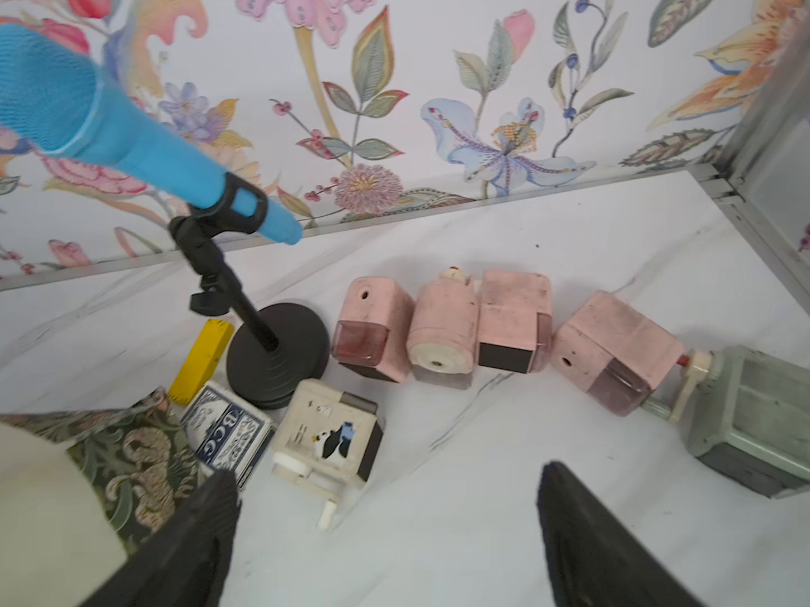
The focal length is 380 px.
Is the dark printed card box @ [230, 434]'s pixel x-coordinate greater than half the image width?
no
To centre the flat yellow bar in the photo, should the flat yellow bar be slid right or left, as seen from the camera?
right
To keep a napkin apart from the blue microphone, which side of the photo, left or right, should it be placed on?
right
